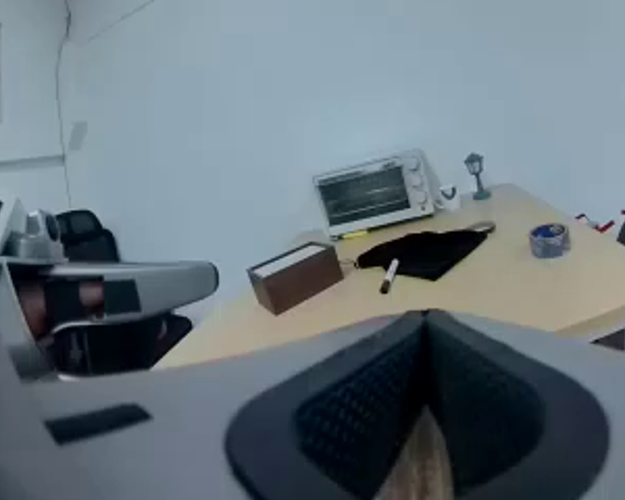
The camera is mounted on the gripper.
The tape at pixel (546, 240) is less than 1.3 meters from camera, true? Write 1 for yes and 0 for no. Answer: 1
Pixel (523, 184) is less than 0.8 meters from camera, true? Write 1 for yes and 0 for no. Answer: 0
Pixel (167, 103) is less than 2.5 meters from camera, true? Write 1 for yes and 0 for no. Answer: 1
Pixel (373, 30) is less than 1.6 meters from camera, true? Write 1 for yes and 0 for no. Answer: 1
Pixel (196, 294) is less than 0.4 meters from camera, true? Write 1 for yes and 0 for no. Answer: 1
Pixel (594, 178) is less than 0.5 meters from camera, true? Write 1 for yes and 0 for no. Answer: 0
